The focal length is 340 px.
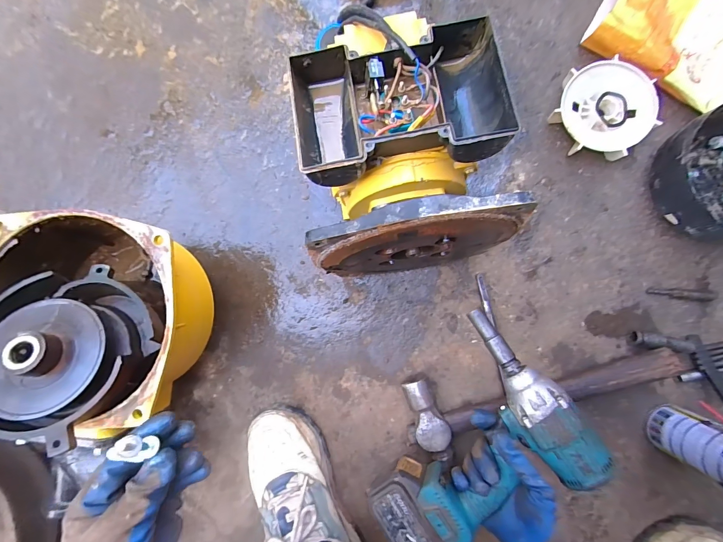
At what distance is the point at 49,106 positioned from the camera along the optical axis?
0.569 meters

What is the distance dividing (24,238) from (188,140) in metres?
0.258

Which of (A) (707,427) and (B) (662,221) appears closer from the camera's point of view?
(A) (707,427)

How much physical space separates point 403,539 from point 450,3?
73.8cm

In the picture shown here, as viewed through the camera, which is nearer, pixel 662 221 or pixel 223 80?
pixel 662 221

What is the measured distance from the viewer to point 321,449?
0.493 meters

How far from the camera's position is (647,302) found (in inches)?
19.34

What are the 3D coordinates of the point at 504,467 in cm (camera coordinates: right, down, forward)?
(15.3, 21.0, 36.5)

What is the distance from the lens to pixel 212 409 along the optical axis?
534 millimetres

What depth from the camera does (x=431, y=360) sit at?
50.8 centimetres

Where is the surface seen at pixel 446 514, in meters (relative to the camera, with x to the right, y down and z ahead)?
(0.091, 0.260, 0.365)

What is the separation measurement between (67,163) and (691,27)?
981mm

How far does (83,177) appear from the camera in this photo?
1.847 feet

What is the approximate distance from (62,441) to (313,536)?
28.6 centimetres

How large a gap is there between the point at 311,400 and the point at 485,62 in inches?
19.18

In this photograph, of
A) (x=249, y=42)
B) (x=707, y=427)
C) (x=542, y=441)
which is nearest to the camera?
(x=542, y=441)

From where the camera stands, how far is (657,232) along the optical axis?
1.644 feet

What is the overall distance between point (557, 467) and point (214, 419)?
0.467 m

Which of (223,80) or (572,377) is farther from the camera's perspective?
(223,80)

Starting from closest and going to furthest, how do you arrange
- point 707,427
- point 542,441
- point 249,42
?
point 542,441 < point 707,427 < point 249,42

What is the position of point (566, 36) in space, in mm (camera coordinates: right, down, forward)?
(314, -359, 523)

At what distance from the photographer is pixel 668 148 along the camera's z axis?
46.6cm

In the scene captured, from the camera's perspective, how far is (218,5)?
556 mm
